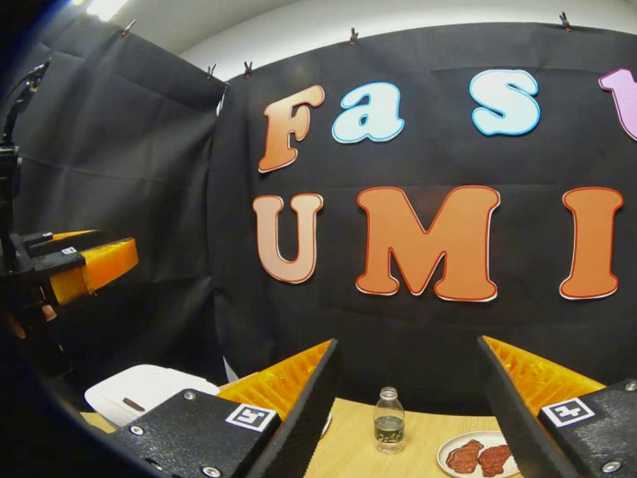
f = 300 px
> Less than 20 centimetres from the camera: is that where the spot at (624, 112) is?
No.
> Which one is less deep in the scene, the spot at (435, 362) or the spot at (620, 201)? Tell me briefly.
The spot at (620, 201) is nearer the lens.
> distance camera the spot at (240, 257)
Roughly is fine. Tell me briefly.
The depth is 108 centimetres.
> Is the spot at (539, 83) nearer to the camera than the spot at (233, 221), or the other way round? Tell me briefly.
Should be the spot at (539, 83).
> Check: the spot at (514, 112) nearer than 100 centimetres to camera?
Yes.
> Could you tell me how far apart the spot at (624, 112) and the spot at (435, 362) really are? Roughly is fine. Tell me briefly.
Looks like 94 centimetres.
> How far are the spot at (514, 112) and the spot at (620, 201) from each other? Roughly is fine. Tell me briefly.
The distance is about 38 centimetres.
